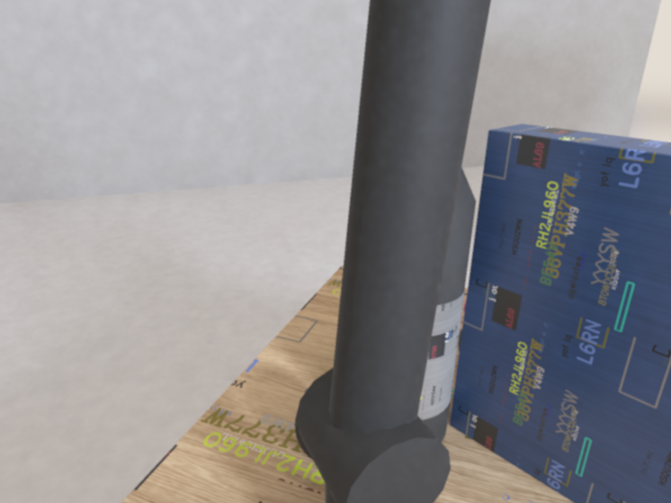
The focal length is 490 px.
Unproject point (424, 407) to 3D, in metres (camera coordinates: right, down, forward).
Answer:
(0.078, 0.137, 0.430)

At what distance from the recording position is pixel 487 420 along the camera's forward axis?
0.448m

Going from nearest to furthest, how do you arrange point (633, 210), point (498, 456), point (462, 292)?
point (633, 210), point (462, 292), point (498, 456)

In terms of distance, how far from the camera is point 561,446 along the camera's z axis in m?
0.399

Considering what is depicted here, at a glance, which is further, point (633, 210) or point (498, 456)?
point (498, 456)

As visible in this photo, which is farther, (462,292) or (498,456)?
(498,456)

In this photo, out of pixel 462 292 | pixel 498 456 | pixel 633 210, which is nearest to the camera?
pixel 633 210

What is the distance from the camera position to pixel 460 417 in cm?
47.1

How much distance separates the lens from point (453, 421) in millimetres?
479

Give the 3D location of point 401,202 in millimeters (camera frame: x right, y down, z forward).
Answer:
(28, -21, 208)

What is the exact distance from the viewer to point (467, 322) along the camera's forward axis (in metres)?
0.436

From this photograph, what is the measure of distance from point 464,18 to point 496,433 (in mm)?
375

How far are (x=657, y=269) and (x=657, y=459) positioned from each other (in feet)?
0.460

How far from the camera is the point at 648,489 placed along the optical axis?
355 mm

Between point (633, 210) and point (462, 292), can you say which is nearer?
point (633, 210)

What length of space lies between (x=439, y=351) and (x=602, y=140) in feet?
0.661

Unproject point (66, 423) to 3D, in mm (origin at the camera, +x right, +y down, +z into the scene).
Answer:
(-782, 499, 1428)

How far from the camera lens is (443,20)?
0.600ft

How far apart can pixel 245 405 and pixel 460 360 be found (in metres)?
0.225

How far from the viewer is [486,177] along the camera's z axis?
0.385 meters

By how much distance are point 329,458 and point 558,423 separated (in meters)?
0.230

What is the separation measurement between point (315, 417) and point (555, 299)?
20.8cm

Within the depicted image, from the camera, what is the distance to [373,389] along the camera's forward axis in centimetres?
24.2
